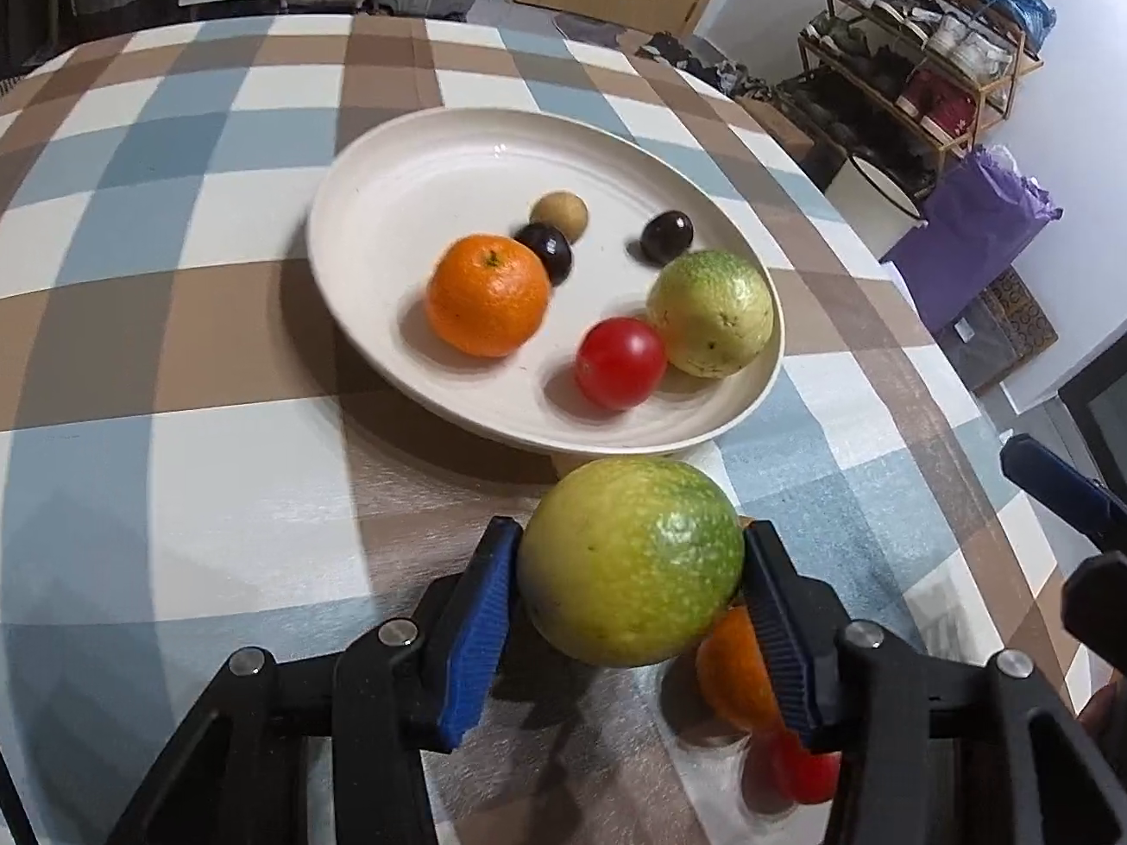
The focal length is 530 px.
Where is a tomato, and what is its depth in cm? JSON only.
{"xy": [619, 364], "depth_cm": 20.3}
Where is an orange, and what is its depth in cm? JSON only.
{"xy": [489, 286], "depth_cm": 18.7}
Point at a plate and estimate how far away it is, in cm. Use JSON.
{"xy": [431, 177], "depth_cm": 25.8}
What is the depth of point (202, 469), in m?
0.137
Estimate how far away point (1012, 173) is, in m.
1.194
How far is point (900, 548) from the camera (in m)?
0.256
